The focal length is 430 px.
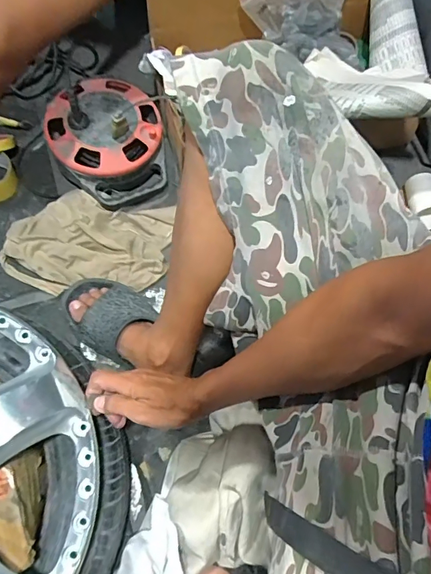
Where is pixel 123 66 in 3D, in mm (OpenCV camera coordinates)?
(-202, -483, 951)

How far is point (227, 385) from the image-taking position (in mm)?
445

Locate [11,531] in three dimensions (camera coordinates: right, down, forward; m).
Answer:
(-0.223, 0.267, 0.469)

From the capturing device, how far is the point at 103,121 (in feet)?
2.529

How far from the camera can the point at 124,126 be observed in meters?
0.740

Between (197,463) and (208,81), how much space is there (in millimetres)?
539

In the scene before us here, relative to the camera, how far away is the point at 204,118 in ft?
1.340

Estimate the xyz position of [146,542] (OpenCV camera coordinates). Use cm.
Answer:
(-9.5, 35.3, 59.1)

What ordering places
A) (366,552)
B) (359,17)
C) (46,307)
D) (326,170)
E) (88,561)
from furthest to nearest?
(359,17), (46,307), (88,561), (326,170), (366,552)

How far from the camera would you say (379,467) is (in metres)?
0.335

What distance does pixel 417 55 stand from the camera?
74.1 centimetres

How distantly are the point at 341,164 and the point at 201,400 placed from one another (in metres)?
0.280

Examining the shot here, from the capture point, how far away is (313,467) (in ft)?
1.237

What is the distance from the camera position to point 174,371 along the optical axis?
2.038 ft

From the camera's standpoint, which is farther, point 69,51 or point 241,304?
point 69,51

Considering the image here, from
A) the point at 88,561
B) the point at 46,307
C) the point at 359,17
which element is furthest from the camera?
the point at 359,17

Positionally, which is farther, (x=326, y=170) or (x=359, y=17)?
(x=359, y=17)

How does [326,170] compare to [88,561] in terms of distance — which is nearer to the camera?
[326,170]

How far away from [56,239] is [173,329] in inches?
12.27

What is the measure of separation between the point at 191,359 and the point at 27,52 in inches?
20.06

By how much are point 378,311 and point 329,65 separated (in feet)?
2.028

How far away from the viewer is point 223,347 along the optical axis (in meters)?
0.742

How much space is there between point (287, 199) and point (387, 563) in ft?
0.978
